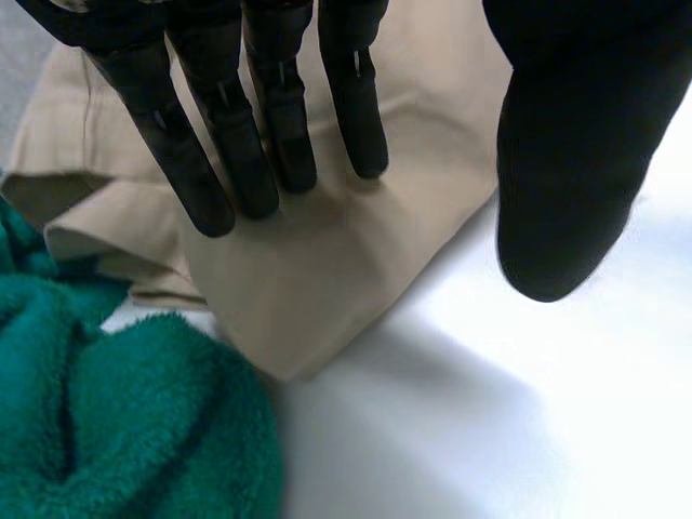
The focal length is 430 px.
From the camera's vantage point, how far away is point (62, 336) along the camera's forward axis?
16.0 centimetres

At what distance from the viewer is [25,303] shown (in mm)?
160

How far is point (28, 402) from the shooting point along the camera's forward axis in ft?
0.45

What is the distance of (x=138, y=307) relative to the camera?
233mm

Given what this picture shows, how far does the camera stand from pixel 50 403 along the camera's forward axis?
14.3 cm

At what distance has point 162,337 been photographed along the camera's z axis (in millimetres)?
160

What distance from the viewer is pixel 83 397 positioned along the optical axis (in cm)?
14.8

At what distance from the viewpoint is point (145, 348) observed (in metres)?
0.16
